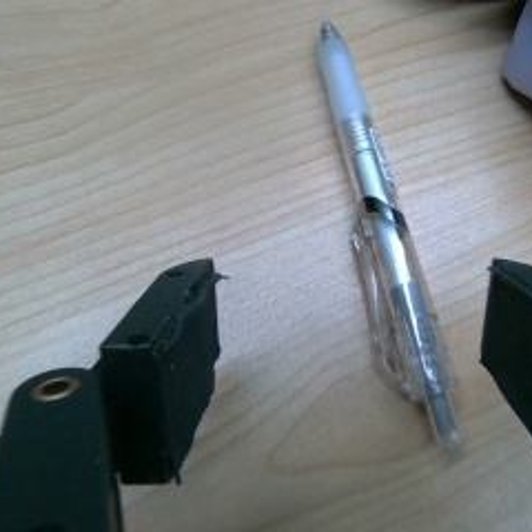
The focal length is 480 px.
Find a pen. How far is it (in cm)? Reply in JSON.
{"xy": [408, 353], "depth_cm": 11.4}
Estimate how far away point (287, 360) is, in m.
0.119
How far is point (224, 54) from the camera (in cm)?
17.4
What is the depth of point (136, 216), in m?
0.137
